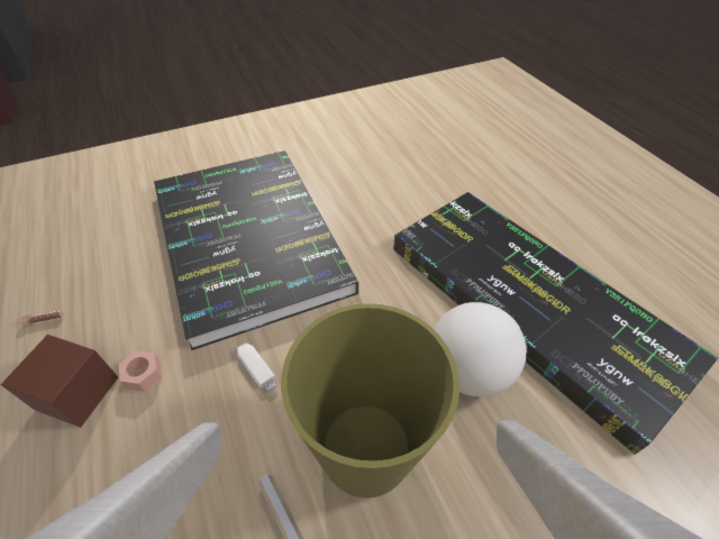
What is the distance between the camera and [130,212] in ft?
1.51

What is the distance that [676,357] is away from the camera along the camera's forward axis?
0.33 m

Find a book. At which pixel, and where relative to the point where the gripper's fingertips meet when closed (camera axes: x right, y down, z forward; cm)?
[247,248], offset (-10.3, -7.0, 26.9)

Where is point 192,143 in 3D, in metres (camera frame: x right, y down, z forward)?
(-0.208, -0.157, 0.544)

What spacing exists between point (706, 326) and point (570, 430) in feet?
0.55

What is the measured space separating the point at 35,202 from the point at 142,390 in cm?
28.5

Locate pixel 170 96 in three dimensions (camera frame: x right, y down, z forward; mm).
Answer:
(-1067, -978, 2463)

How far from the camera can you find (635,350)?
0.33 metres

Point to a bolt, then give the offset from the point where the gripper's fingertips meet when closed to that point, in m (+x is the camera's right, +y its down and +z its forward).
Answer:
[38,318], offset (-0.267, -0.010, 0.230)

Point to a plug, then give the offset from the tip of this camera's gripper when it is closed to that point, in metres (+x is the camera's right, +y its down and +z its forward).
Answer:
[256,367], offset (-0.078, 0.024, 0.201)

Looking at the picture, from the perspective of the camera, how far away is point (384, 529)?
270mm

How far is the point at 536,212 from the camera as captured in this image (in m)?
0.46

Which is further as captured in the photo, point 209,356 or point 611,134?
point 611,134

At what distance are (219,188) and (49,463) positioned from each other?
0.28 meters

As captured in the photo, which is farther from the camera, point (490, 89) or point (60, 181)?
point (490, 89)

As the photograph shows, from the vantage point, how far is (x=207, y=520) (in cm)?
27.3

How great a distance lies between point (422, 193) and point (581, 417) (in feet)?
0.88

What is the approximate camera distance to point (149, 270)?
40.7cm

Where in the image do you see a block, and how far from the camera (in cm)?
(62, 380), 28.9 cm

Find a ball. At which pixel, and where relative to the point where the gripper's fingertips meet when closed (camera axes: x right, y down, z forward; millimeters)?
(483,347), offset (81, -1, 151)

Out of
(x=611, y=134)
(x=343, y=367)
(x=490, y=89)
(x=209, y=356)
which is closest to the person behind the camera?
(x=343, y=367)

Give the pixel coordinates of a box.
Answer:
(562, 318)

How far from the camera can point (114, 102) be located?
2.41 meters
